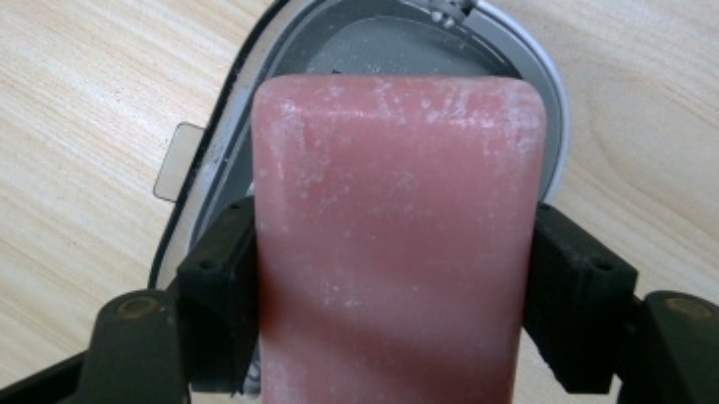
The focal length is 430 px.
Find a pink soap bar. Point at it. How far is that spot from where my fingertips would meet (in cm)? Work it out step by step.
Where the fingertips would meet: pixel (382, 223), depth ≈ 11.2 cm
Pink soap bar: pixel (399, 156), depth ≈ 7.1 cm
Ahead = object depth - fingertip depth = 7.1 - 11.2 = -4.1 cm
Right of the fingertips ≈ 0.0 cm
Down from the fingertips ≈ -1.3 cm
Total distance = √(ahead² + right² + down²) = √((-4.1)² + 0.0² + (-1.3)²) = 4.3 cm
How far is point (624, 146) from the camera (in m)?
0.147
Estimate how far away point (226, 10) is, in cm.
15.9
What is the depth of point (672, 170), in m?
0.146
